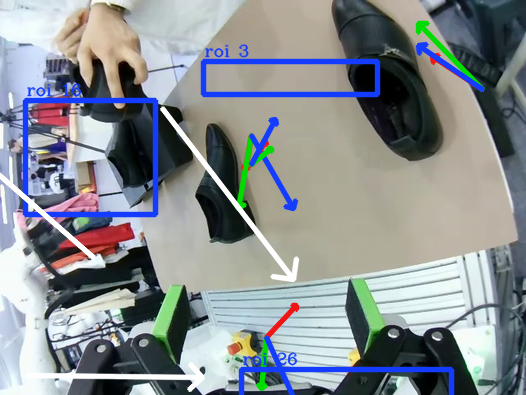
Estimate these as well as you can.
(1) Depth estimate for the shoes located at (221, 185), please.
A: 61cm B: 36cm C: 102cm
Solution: A
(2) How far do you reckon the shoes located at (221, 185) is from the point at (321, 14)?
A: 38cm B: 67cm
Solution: A
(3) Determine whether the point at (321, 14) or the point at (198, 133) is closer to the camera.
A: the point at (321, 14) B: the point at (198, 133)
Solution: A
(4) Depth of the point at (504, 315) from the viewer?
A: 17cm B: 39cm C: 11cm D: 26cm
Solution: B
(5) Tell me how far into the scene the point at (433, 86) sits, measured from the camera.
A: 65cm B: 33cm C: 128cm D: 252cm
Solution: B
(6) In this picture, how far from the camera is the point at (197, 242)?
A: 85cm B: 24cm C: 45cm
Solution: A
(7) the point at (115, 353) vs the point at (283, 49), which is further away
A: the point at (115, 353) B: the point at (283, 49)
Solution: B
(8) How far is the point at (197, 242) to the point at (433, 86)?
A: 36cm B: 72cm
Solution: B
